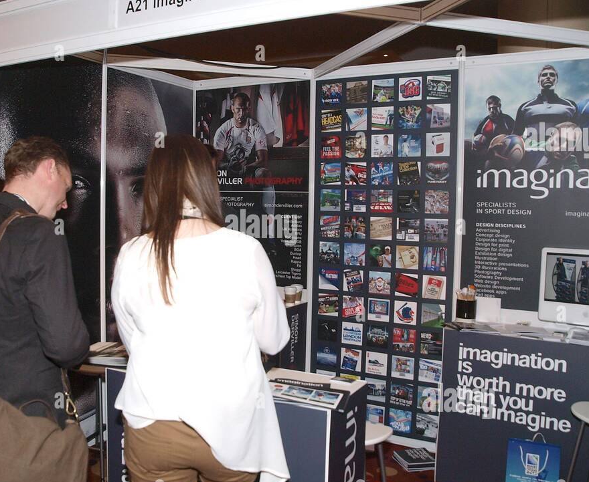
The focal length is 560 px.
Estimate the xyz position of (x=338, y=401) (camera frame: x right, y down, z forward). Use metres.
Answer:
(0.16, 0.61, 2.10)

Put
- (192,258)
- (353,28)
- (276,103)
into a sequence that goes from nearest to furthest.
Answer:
(192,258), (276,103), (353,28)

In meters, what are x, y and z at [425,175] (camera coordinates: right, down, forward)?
(0.91, -0.46, 4.01)

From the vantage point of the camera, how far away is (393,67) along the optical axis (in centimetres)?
406

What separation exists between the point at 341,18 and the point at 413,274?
2582 millimetres

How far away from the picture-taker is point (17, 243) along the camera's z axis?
153 centimetres

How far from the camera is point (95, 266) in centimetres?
390

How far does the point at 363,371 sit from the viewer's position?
4.24m

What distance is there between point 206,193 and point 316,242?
2.89 meters

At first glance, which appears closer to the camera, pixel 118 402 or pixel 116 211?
pixel 118 402

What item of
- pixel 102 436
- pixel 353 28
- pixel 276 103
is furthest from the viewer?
pixel 353 28

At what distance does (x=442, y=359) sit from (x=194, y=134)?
2762 millimetres

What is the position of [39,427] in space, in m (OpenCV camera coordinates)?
(-0.71, 0.52, 1.50)

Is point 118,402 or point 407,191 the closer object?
point 118,402

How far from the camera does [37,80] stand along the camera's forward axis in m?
3.62

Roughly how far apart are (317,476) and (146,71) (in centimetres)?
333

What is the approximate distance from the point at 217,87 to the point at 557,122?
2.62 meters

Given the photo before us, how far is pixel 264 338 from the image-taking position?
162 centimetres

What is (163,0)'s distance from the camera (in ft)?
6.92

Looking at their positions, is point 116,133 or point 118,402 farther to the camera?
point 116,133

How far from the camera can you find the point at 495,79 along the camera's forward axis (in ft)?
12.4

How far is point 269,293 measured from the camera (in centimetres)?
158

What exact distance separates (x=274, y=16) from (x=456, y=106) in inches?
91.4
